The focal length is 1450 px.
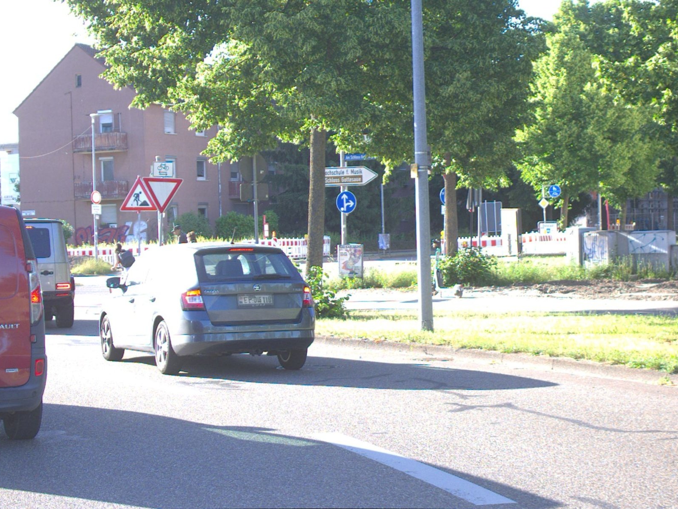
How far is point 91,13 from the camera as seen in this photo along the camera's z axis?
26.7 m

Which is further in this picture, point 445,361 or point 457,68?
point 457,68

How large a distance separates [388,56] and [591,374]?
860cm

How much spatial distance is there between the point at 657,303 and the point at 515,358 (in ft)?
27.0

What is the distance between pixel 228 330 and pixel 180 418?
3.34 m

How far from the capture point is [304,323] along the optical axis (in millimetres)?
15404

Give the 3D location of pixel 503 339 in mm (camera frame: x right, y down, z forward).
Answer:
(2007, 1026, 17709)

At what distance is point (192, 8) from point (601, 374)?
34.7ft

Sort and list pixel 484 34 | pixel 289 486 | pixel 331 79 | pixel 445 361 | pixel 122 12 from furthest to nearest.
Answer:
pixel 122 12 > pixel 484 34 > pixel 331 79 > pixel 445 361 > pixel 289 486

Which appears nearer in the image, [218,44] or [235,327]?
[235,327]

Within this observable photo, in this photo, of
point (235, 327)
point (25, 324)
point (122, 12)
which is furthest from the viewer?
point (122, 12)

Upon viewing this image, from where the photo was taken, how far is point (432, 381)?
47.4 ft

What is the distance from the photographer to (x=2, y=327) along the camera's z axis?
9.73 metres

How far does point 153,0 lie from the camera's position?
22.7 m

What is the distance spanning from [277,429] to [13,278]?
8.02 ft

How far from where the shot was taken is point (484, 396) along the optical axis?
42.7 feet

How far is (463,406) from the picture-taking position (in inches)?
482

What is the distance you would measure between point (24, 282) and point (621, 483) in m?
4.15

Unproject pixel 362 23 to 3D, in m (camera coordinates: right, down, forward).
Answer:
(0.35, -3.38, 21.45)

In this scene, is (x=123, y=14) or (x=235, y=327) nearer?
(x=235, y=327)

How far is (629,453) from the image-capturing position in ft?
31.9

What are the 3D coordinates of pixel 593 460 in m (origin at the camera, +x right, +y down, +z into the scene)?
(1.66, 1.33, 9.48)

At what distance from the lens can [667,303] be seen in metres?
24.2
